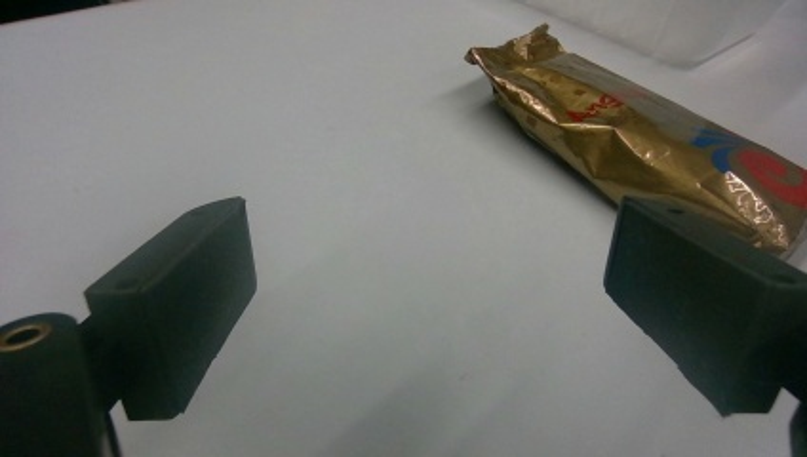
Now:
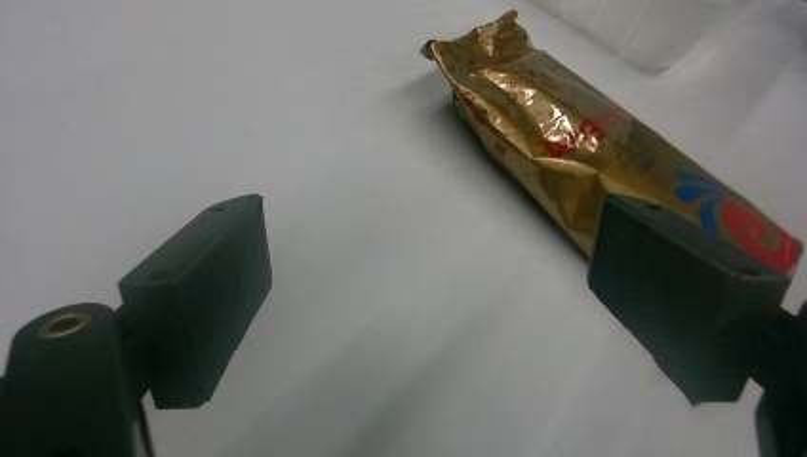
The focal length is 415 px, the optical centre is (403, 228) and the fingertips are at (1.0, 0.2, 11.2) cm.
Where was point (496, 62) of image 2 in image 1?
[530, 62]
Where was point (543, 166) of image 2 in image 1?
[567, 129]
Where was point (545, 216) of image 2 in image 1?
[572, 173]
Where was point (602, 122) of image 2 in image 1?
[621, 95]
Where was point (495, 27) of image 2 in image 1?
[529, 38]
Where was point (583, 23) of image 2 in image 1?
[616, 34]
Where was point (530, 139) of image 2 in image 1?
[555, 111]
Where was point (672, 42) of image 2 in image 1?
[700, 36]
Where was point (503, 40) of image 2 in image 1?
[536, 47]
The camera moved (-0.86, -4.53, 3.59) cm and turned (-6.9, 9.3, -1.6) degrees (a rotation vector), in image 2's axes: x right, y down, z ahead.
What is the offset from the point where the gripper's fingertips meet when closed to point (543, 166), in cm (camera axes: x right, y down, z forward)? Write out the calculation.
Match in image 1: (567, 129)
Lens distortion: small
With the camera's turn undone = (567, 129) rotated by (6.9, -9.3, 1.6) degrees = (501, 84)
Shift in y = 84 - 166 = -82 px
Pixels from centre = 84 - 228 = -144 px
Depth = (focal length * move down - pixels from centre * move ahead) / shift = (415 * (-4.53) - (-144) * 3.59) / (-82) = (-1879.95 - (-516.96)) / (-82) = -1362.99 / (-82) = 16.6 cm
Right of the camera = (x - centre x) * depth / focal length = (543 - 403) * 16.6 / 415 = 5.6 cm
Down from the camera = (y - centre y) * depth / focal length = (166 - 228) * 16.6 / 415 = -2.5 cm
Offset = (right, down, depth) - fingertips = (5.6, -2.5, 16.6) - (1.0, 0.2, 11.2) = (4.6, -2.7, 5.4) cm
Between the fingers? no
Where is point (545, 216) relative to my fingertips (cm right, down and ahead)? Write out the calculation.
Match in image 1: (572, 173)
Lens distortion: small
With the camera's turn undone = (572, 173) rotated by (6.9, -9.3, 1.6) degrees = (503, 129)
Shift in y = 129 - 216 = -87 px
Pixels from centre = 129 - 228 = -99 px
Depth = (focal length * move down - pixels from centre * move ahead) / shift = (415 * (-4.53) - (-99) * 3.59) / (-87) = (-1879.95 - (-355.41)) / (-87) = -1524.54 / (-87) = 17.5 cm
Right of the camera = (x - centre x) * depth / focal length = (545 - 403) * 17.5 / 415 = 6.0 cm
Down from the camera = (y - centre y) * depth / focal length = (216 - 228) * 17.5 / 415 = -0.5 cm
Offset = (right, down, depth) - fingertips = (6.0, -0.5, 17.5) - (1.0, 0.2, 11.2) = (5.0, -0.7, 6.3) cm
Between the fingers? no
